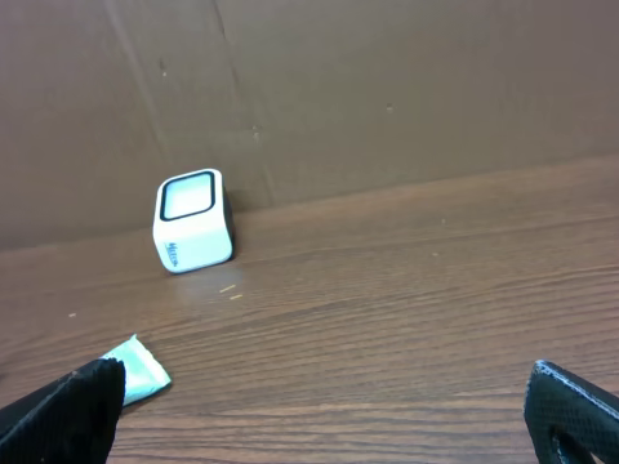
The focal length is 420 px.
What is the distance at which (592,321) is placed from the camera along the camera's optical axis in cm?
31.0

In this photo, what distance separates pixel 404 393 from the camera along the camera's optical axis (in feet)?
0.966

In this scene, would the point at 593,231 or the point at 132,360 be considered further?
the point at 593,231

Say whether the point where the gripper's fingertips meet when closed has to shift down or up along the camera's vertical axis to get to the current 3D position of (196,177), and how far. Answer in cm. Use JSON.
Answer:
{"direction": "up", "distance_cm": 10.9}

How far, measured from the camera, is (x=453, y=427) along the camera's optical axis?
263 mm

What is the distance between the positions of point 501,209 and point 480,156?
0.117 m

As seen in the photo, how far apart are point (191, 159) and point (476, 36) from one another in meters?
0.424

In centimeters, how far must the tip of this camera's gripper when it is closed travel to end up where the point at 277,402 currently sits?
24.0

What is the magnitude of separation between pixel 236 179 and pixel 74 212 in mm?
295

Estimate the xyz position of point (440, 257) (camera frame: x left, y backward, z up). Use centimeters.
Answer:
(-13.6, -43.1, -2.6)

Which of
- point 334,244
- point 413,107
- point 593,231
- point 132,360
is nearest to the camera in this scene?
point 132,360

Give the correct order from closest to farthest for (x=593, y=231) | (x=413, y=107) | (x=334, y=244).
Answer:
(x=593, y=231) < (x=334, y=244) < (x=413, y=107)

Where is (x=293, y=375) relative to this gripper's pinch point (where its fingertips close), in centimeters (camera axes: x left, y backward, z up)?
(1.5, -23.9, -8.0)

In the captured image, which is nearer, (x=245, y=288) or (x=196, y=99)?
(x=245, y=288)

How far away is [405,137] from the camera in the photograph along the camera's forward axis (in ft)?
1.884

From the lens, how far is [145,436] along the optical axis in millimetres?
316

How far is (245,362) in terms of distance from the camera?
0.360 meters

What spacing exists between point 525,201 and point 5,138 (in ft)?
2.483

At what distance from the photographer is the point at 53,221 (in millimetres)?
723

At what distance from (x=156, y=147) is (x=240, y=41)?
0.670 ft

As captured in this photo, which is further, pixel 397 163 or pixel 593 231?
pixel 397 163

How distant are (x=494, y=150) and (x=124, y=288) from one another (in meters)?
0.521

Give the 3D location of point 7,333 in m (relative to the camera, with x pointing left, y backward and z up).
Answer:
(0.355, -0.497, -0.119)

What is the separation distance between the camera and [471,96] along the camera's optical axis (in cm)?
53.7

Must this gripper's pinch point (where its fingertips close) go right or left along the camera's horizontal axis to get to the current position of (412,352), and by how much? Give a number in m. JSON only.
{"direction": "right", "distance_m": 0.078}

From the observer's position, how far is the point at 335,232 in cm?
52.9

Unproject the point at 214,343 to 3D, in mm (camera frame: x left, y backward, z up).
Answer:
(88, -393, -104)
